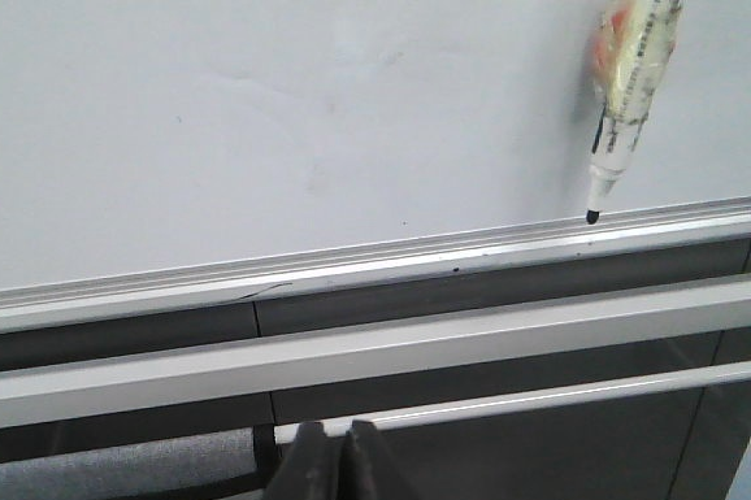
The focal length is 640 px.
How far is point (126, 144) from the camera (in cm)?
24.3
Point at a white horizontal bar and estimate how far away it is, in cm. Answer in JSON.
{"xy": [186, 375], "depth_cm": 30.3}
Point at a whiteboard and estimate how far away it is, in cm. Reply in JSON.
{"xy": [105, 137], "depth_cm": 24.0}
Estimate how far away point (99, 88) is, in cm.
23.1
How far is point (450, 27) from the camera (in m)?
0.232
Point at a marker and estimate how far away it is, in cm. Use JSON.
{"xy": [637, 35], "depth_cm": 22.3}
